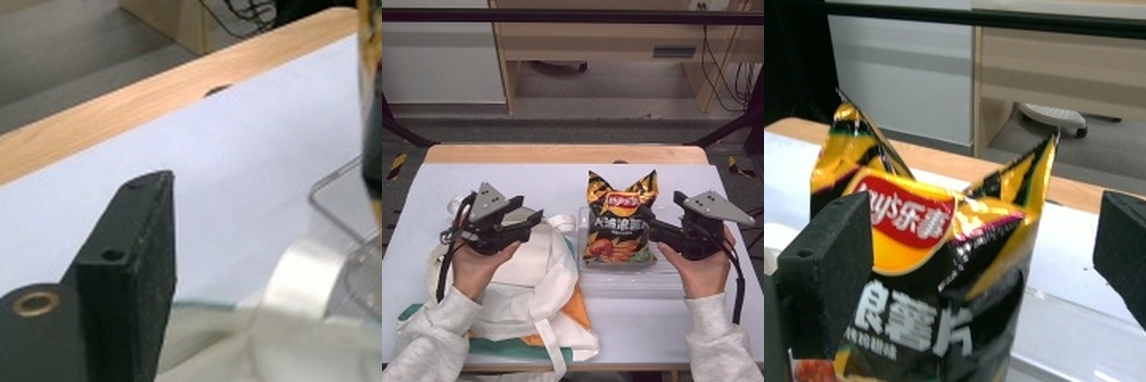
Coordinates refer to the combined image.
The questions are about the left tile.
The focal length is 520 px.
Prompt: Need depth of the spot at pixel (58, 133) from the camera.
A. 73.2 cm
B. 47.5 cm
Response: B.

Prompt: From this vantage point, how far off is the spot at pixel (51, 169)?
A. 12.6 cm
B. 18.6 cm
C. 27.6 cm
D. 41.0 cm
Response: D.

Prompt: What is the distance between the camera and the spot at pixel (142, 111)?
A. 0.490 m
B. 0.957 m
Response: A.

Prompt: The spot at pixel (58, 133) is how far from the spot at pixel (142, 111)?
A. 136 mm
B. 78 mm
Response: B.

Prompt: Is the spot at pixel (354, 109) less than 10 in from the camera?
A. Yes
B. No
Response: B.

